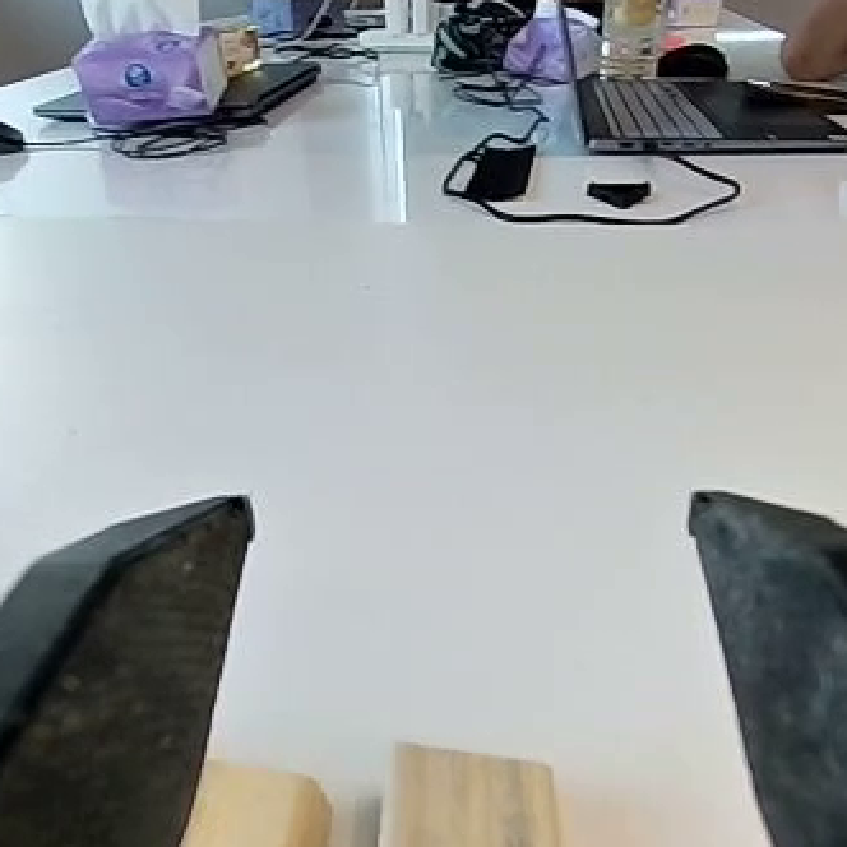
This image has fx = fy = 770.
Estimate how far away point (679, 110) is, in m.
0.69
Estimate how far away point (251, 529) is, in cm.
10.4
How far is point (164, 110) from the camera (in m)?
0.69
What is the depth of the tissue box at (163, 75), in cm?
65.2
